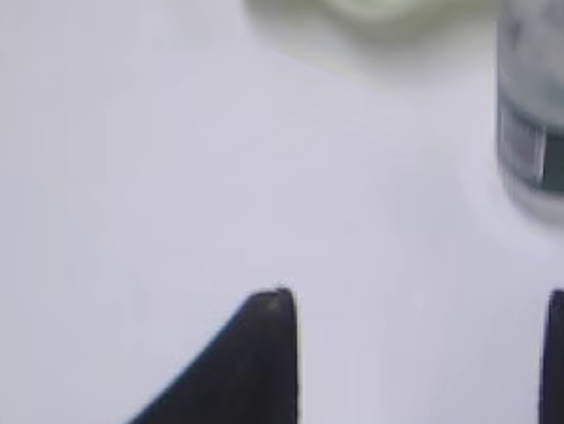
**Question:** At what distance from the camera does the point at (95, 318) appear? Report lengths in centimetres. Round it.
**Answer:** Depth: 39 cm.

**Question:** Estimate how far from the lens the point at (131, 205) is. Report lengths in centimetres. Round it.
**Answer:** Depth: 41 cm.

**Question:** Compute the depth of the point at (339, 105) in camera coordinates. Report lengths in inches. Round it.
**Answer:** Roughly 16 in from the viewpoint.

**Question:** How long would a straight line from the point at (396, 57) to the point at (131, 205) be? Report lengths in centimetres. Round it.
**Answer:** Straight line: 13 cm.

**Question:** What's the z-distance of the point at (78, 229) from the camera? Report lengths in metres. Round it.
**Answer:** Roughly 0.41 m from the viewpoint.

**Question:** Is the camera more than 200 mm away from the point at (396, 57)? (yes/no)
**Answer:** yes

